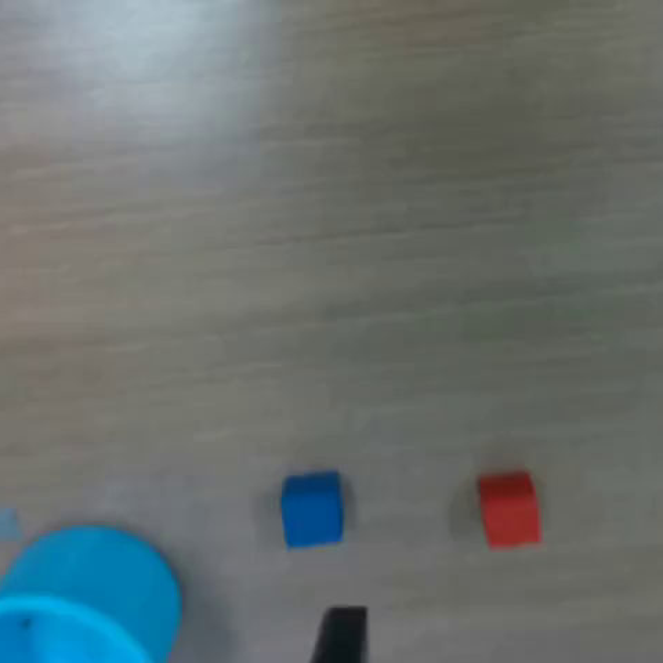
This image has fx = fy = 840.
(1) Which is nearer the left edge of the frame, the blue cup or the blue cube at column 312, row 507? Format: JSON
Solution: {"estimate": "the blue cup"}
(2) If this photo were rotated a quarter turn clockwise, would the red cube at column 508, row 500 end up below or above the blue cube at column 312, row 507? Format: JSON
Solution: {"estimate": "below"}
(3) Tap the blue cup on its side nearest the red cube at column 508, row 500. Does it scoot left or right as the camera sees it? Format: JSON
Solution: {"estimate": "left"}
